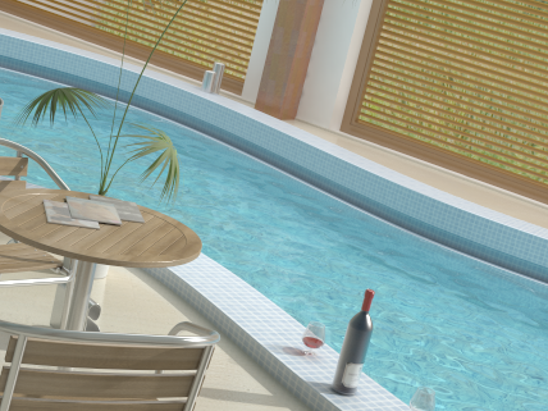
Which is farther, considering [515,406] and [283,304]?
[283,304]

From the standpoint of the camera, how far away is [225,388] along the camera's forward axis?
4.52 m

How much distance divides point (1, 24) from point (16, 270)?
8594 millimetres

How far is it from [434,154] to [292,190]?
6.09ft

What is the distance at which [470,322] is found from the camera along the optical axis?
274 inches

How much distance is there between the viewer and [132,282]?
5.47 m

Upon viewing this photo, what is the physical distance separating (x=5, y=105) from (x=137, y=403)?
711 cm

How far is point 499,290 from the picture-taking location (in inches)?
309

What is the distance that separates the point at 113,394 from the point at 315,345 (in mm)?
1887

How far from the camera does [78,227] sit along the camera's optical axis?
368 centimetres

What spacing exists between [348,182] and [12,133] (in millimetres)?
2650

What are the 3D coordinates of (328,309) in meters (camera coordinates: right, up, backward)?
(0.32, -0.60, -6.57)

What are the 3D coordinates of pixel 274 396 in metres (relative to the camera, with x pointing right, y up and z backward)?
(0.00, -0.76, -4.55)

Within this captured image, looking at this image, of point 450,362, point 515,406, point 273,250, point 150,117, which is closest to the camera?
point 515,406

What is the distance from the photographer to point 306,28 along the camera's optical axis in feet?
35.0

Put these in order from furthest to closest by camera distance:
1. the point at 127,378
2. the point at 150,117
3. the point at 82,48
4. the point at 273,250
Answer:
the point at 82,48 → the point at 150,117 → the point at 273,250 → the point at 127,378

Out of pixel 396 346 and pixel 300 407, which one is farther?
pixel 396 346

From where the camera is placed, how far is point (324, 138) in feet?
34.2

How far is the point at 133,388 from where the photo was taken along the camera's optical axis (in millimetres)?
3032

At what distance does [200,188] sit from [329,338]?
9.10ft

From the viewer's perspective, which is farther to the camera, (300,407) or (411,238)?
(411,238)

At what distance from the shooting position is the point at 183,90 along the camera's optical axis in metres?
10.7

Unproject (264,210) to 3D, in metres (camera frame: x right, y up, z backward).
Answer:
(-0.07, -0.04, -8.43)
